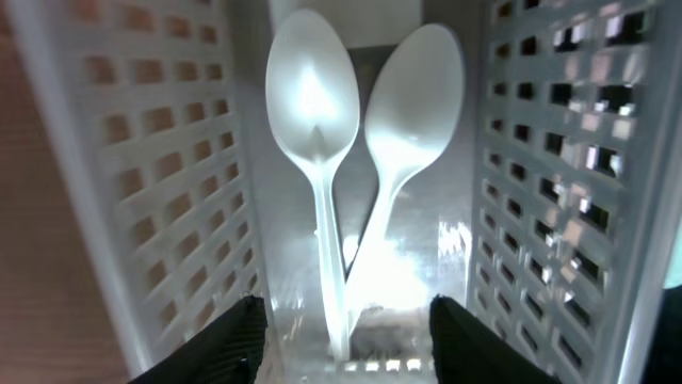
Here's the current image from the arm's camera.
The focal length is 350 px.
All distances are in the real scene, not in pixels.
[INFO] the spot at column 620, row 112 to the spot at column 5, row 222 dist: 26.1 cm
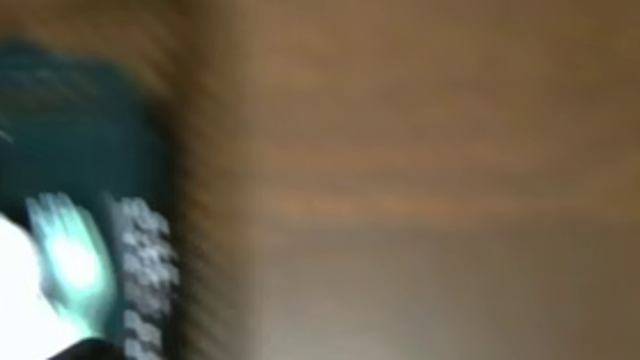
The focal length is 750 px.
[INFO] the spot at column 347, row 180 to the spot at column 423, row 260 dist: 5.6 cm
